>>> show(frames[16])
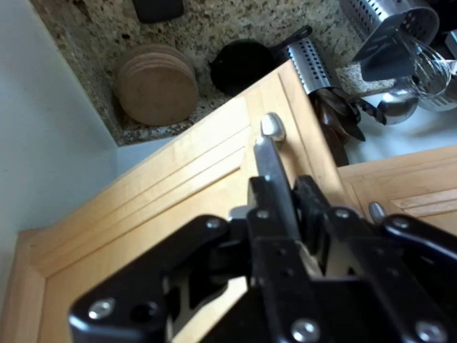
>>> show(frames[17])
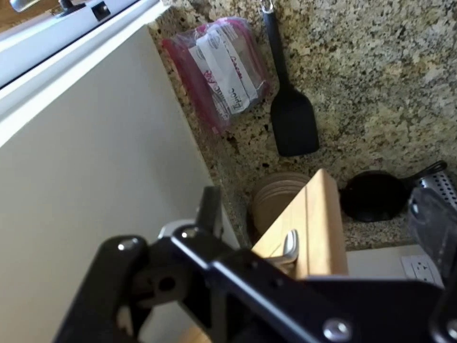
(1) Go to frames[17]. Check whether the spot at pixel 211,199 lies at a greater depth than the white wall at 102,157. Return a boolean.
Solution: False
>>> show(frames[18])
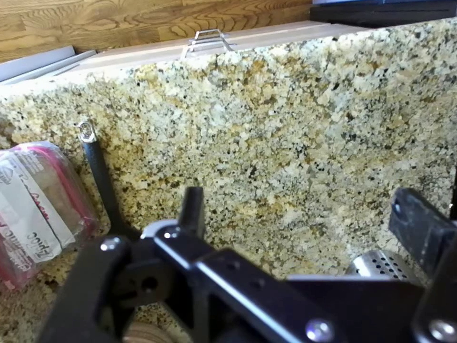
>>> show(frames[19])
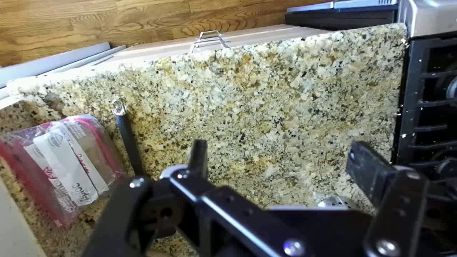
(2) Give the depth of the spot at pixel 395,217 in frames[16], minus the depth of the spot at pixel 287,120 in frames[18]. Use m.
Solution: -0.410 meters.
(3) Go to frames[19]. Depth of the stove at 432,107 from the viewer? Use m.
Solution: 0.554 meters.
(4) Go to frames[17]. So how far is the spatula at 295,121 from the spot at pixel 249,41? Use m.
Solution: 0.203 meters.
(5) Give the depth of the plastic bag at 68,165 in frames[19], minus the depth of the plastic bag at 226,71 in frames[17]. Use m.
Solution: -0.172 meters.
